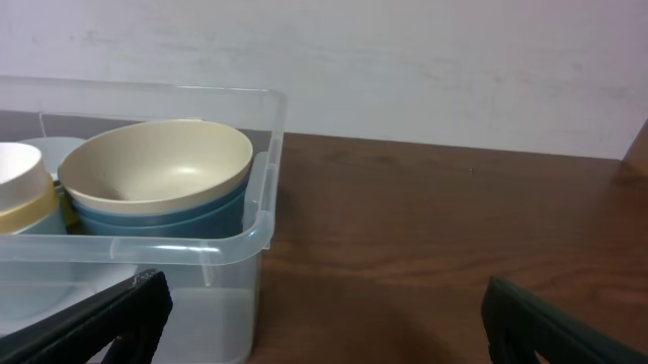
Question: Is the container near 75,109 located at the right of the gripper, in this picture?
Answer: no

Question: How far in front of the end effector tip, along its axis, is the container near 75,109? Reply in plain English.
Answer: To be level with the container near 75,109, the gripper must still advance 11.8 in.

